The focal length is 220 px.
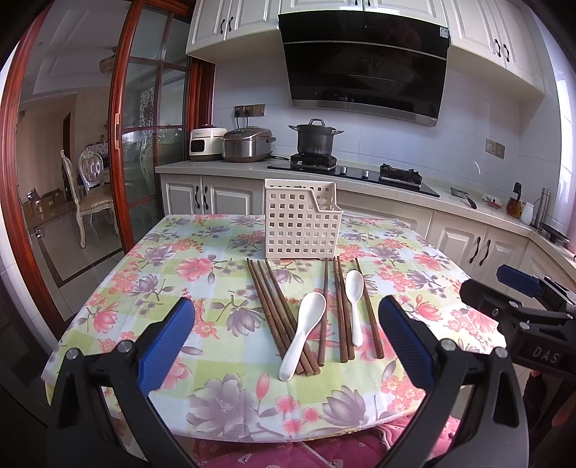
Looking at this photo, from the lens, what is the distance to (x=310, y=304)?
1.019 feet

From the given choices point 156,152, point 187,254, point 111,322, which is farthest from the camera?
point 156,152

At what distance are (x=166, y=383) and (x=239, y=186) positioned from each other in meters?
0.958

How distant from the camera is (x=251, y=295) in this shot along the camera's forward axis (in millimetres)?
344

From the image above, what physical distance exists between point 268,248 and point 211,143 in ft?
3.703

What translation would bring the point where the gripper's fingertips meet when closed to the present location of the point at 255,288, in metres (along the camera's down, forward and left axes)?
(0.050, 0.226, 0.051)

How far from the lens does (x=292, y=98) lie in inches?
47.35

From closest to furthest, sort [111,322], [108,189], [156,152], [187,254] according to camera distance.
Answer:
[111,322]
[187,254]
[156,152]
[108,189]

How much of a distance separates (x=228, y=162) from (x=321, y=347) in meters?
1.245

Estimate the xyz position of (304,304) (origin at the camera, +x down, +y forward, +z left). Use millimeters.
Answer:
(97, 308, -24)

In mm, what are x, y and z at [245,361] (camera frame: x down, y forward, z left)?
(147, 231, 49)

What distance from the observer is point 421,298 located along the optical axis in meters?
0.344

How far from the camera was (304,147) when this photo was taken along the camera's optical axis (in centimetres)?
107.6

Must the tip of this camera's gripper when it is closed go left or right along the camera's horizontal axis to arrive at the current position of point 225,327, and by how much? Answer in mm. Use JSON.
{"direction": "left", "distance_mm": 84}

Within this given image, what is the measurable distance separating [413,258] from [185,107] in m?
1.812

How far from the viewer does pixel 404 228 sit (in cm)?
67.8

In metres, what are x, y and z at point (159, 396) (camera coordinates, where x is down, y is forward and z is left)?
(0.174, 0.164, 0.139)

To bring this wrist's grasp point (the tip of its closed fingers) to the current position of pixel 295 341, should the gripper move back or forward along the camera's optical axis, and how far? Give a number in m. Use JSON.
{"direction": "forward", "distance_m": 0.113}

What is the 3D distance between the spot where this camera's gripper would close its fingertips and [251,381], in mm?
151

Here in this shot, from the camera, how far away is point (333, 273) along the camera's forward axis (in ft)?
1.361

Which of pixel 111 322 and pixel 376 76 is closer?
pixel 111 322

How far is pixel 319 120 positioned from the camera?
106.0 centimetres

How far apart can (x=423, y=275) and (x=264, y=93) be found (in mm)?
1526

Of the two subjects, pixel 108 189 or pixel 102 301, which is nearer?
pixel 102 301

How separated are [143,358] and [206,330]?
0.750 ft

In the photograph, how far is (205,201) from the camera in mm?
1158

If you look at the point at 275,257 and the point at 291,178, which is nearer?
the point at 275,257
